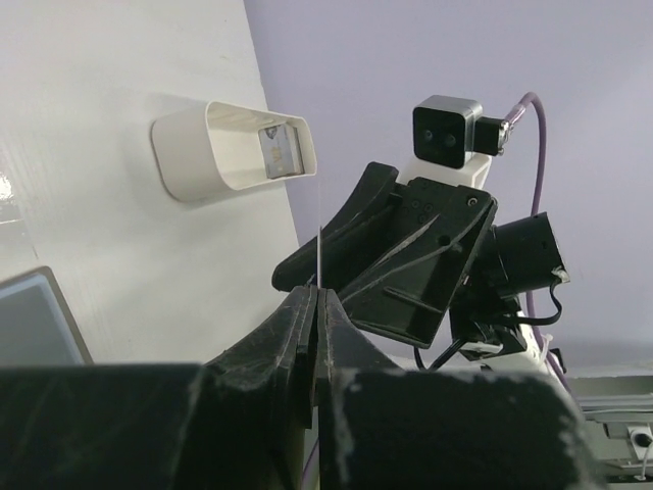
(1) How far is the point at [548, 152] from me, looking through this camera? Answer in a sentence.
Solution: It's 682 millimeters away.
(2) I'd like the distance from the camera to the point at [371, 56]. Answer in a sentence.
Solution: That's 716 millimeters.
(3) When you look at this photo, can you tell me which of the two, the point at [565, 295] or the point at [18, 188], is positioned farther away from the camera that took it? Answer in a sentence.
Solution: The point at [565, 295] is deeper.
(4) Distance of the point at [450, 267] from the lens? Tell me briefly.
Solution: 237 millimeters or so.
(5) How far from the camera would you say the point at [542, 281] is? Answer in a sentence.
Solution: It's roughly 295 millimeters from the lens.
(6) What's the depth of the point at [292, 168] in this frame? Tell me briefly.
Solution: Maybe 693 millimeters.
